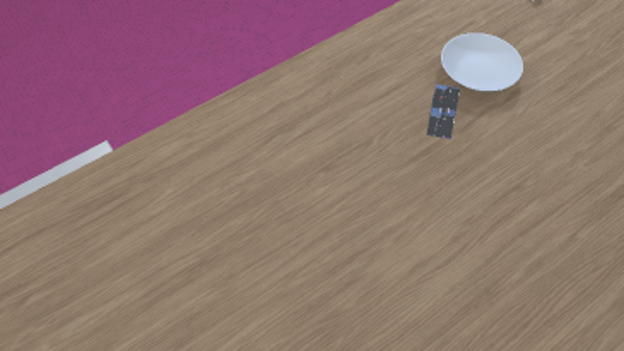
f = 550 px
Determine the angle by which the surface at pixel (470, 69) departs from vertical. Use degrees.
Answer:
90°
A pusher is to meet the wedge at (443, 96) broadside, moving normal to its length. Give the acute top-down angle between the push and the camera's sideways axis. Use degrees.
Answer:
14°
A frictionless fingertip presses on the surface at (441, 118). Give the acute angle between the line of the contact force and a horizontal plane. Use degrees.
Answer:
65°
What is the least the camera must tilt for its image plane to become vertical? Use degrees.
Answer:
57°
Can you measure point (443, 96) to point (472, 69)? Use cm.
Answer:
14 cm
